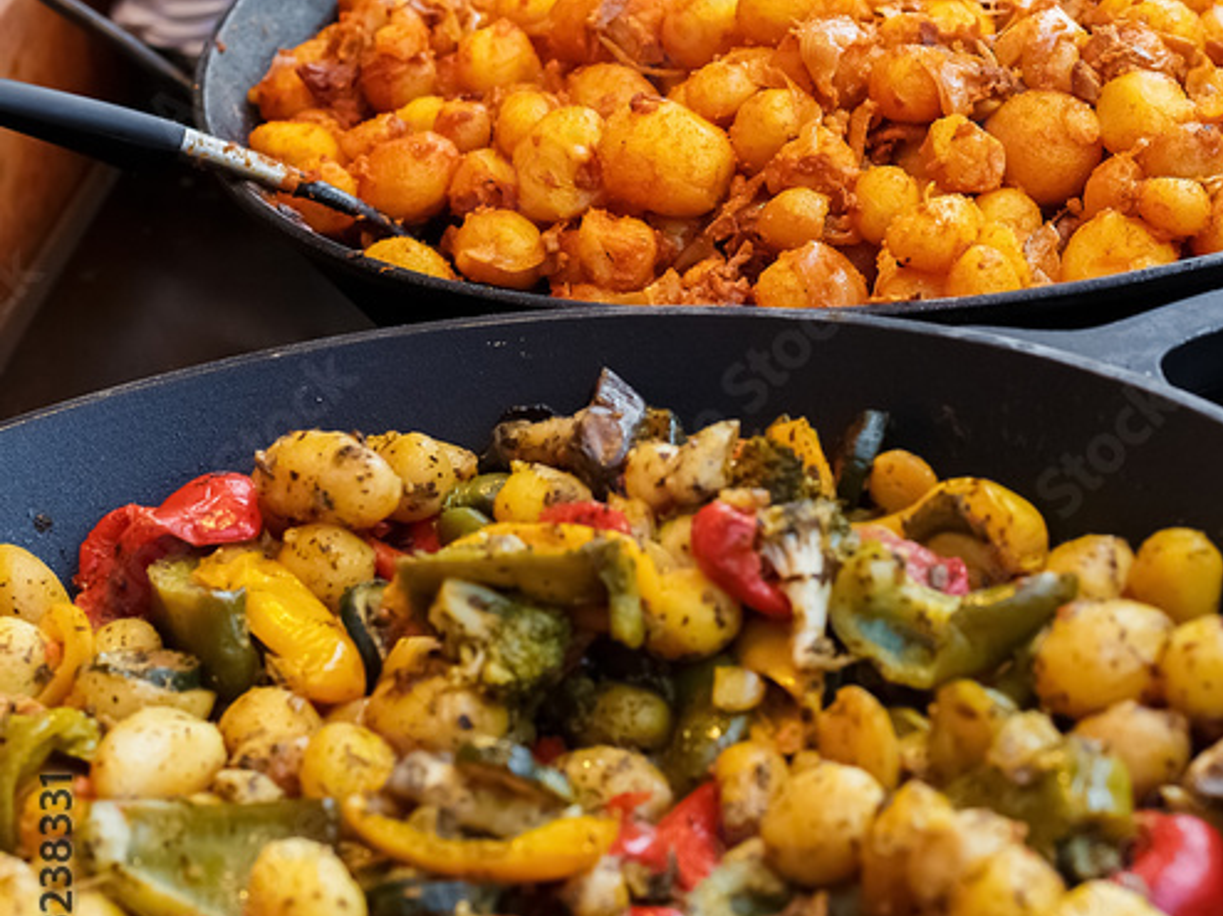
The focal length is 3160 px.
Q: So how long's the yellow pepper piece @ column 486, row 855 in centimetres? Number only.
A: 7
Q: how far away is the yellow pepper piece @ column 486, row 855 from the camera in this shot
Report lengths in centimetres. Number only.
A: 91
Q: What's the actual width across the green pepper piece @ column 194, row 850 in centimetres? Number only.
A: 3
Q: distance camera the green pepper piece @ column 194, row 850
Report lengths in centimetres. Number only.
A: 93
